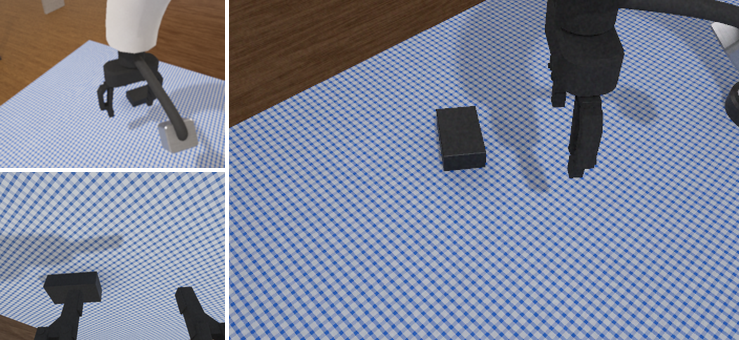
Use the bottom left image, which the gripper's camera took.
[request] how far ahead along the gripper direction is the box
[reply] 0.061 metres
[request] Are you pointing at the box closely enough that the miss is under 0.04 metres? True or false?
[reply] false
